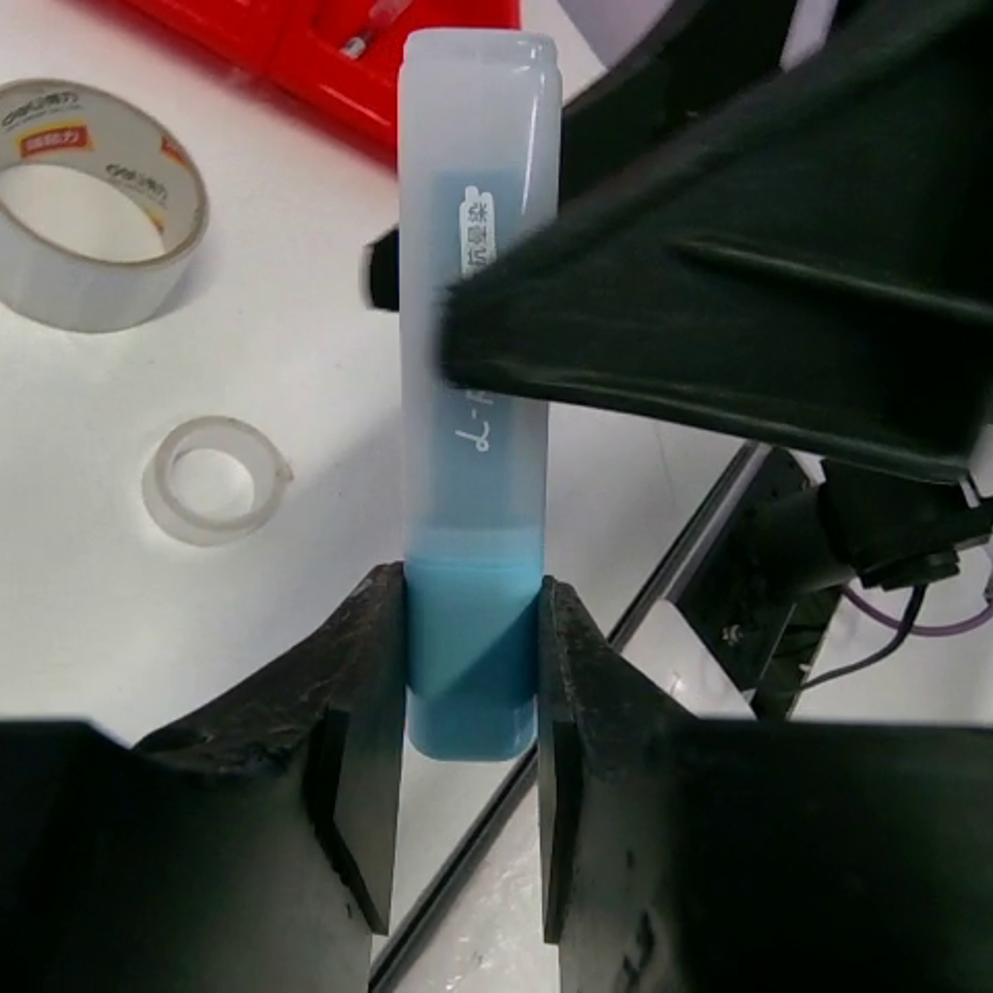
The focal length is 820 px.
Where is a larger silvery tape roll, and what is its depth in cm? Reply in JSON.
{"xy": [54, 123], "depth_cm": 31.8}
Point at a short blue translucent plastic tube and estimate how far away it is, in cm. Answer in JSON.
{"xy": [480, 92], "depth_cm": 11.2}
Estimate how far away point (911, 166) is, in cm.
11.0
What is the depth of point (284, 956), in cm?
7.0
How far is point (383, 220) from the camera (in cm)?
44.7
